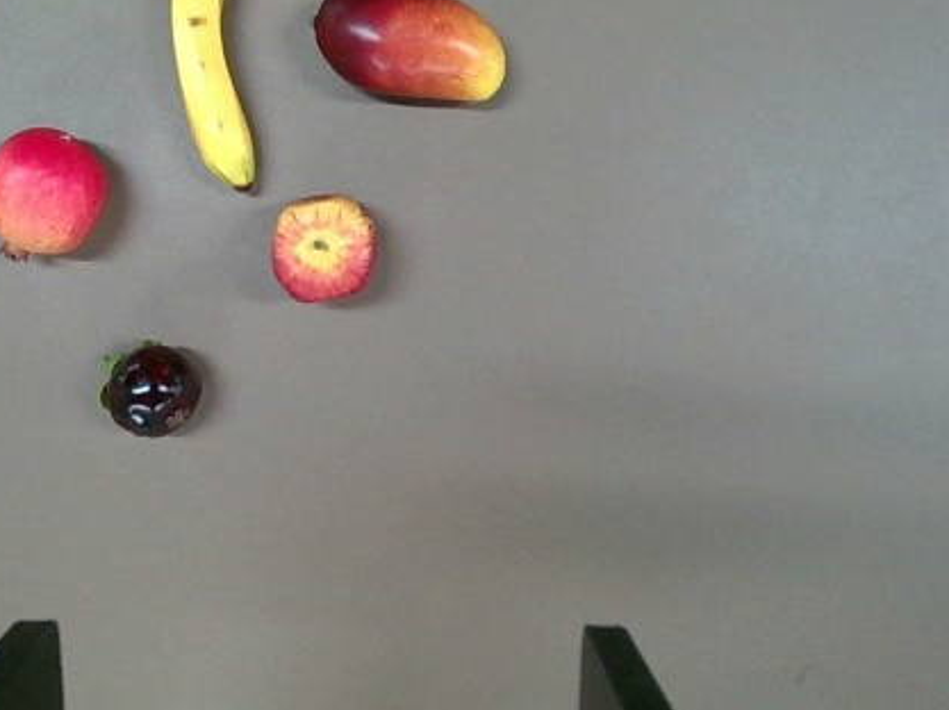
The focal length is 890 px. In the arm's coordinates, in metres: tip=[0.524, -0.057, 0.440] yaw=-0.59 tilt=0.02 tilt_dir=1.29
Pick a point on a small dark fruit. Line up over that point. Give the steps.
Small dark fruit: at (153, 383)
Spot straight below the gripper: (367, 385)
Gap right in the picture ≈ -0.135 m
Gap up in the picture ≈ 0.009 m
Picture right, in the arm's axes = (cos(yaw), sin(yaw)) = (cos(-0.59), sin(-0.59)) = (0.831, -0.556)
Picture up, in the arm's axes = (-sin(yaw), cos(yaw)) = (0.556, 0.831)
Move = gap right × picture right + gap up × picture up = -0.135 × (0.831, -0.556) + 0.009 × (0.556, 0.831) = (-0.107, 0.083) m
Target = tip + move = (0.524, -0.057) + (-0.107, 0.083) = (0.417, 0.026) m
Distance to move = √((-0.107)² + 0.083²) = 0.135 m
Lined up to begin with (within 0.02 m)? 0.135 ≥ 0.02, so no
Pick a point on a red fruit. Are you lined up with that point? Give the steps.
Red fruit: at (42, 190)
Spot straight below the gripper: (367, 385)
Gap right in the picture ≈ -0.192 m
Gap up in the picture ≈ 0.132 m
Picture right, in the arm's axes = (cos(yaw), sin(yaw)) = (cos(-0.59), sin(-0.59)) = (0.831, -0.556)
Picture up, in the arm's axes = (-sin(yaw), cos(yaw)) = (0.556, 0.831)
Move = gap right × picture right + gap up × picture up = -0.192 × (0.831, -0.556) + 0.132 × (0.556, 0.831) = (-0.086, 0.216) m
Target = tip + move = (0.524, -0.057) + (-0.086, 0.216) = (0.438, 0.159) m
Distance to move = √((-0.086)² + 0.216²) = 0.232 m
Lined up (within 0.02 m)? 0.232 ≥ 0.02, so no
